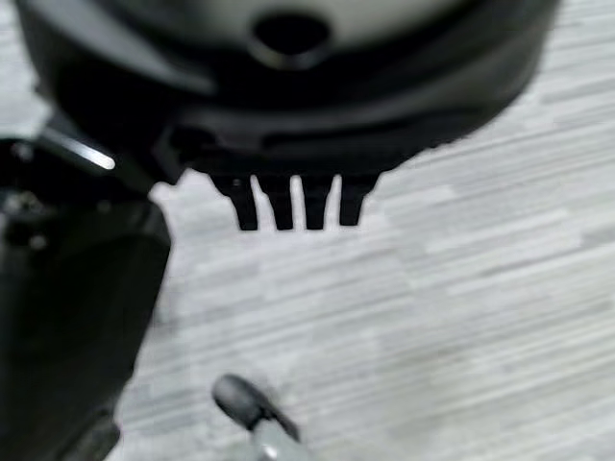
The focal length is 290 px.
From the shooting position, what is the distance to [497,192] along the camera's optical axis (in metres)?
0.665

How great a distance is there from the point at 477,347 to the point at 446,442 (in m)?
0.187

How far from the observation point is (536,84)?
0.732 meters

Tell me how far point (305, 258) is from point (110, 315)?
568 mm

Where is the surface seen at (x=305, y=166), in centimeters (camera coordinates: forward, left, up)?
(7.7, 0.0, 2.0)

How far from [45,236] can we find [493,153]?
0.830m

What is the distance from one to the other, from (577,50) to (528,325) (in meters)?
0.736

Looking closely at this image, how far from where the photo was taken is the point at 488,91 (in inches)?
2.40

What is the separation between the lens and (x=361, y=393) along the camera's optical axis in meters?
0.570

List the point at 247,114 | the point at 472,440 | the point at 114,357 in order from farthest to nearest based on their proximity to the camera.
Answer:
the point at 472,440 → the point at 114,357 → the point at 247,114

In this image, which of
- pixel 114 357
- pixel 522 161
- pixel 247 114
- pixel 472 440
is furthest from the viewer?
pixel 522 161

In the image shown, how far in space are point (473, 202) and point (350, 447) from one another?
0.574m

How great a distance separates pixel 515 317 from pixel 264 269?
0.532 metres

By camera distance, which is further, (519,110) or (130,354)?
(519,110)

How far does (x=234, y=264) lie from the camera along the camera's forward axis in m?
0.655

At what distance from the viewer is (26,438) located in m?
0.074

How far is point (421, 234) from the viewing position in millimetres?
648

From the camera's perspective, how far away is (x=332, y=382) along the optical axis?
578 mm

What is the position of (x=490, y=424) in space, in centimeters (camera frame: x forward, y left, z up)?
(54.8, -34.9, -35.2)

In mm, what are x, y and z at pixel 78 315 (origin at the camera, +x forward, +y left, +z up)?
(78, 61, -20)

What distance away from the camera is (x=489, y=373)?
569 millimetres

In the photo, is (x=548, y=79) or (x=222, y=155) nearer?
(x=222, y=155)
